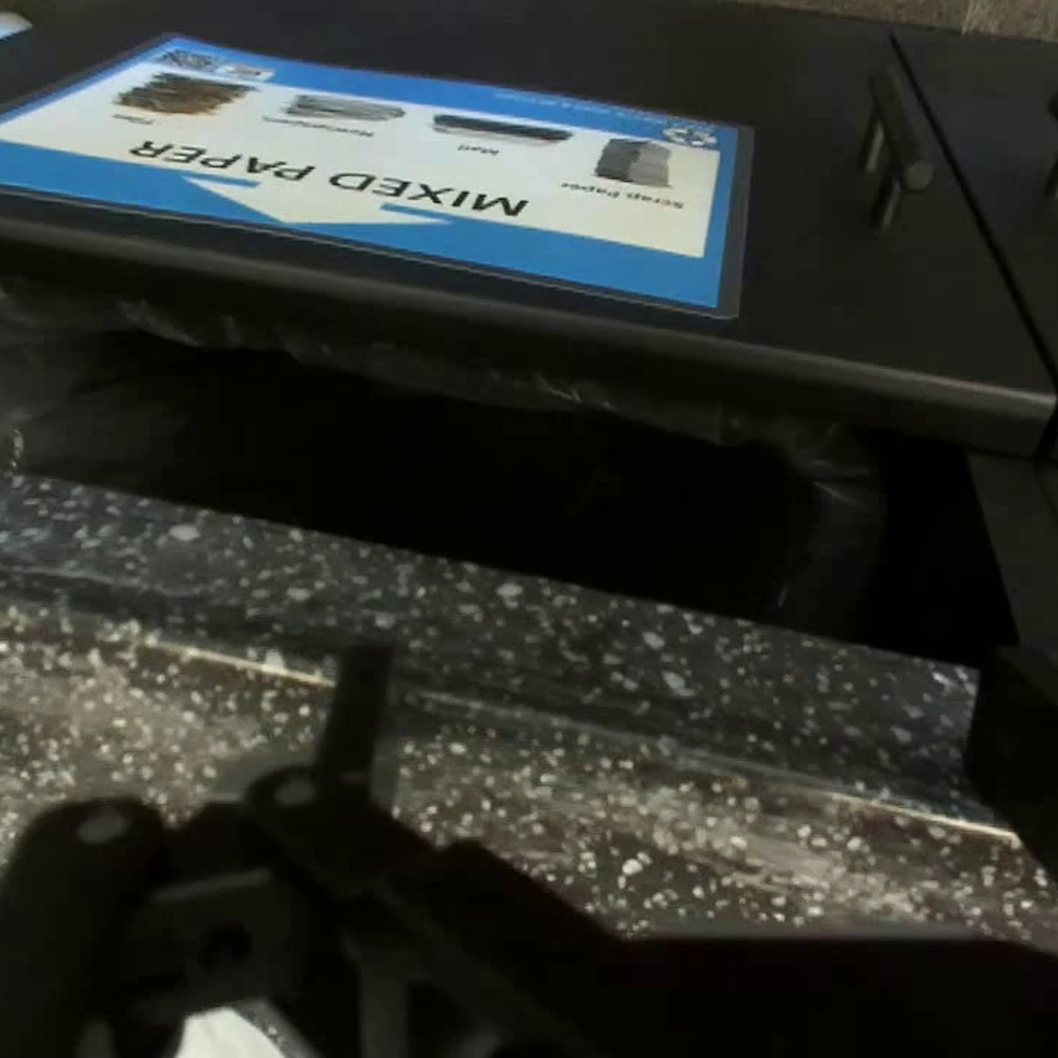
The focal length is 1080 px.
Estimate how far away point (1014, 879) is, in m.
0.156
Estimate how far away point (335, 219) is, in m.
0.356
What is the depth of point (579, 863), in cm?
17.4
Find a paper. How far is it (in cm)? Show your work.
Location: (579, 193)
Endpoints: (35, 99), (739, 220)
Size in the image = sqrt((739 - 35)^2 + (220 - 99)^2) = 714 px
Actual size: about 28.3 cm
Distance from the camera = focal length * actual size / size in the image = 1080 * 28.3 / 714 = 42.8 cm
